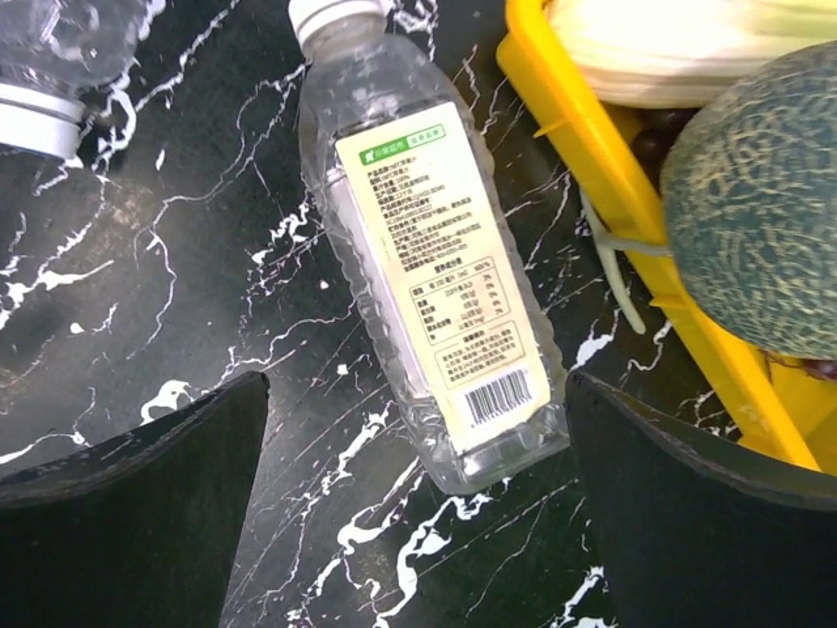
Prompt: Where does the bottle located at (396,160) lie, in cm, relative to the point between the gripper's closed fingertips? Use camera axes x right, y down, z forward.
Response: [-0.9, -8.2, 5.2]

Prompt: Find the displacement vector from the gripper fingertips to the melon, in cm, with components along the camera axes, x right, y down, z forward.
Response: [11.2, -6.5, 2.3]

